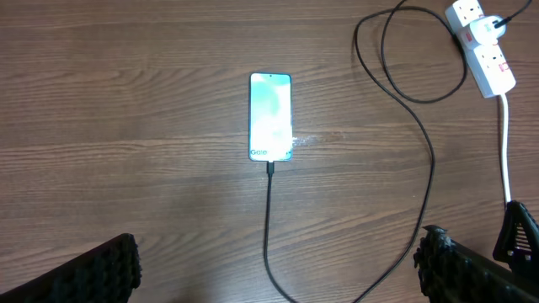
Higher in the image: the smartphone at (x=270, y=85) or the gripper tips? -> The smartphone at (x=270, y=85).
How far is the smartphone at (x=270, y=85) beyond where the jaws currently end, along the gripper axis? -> 0.422 m.
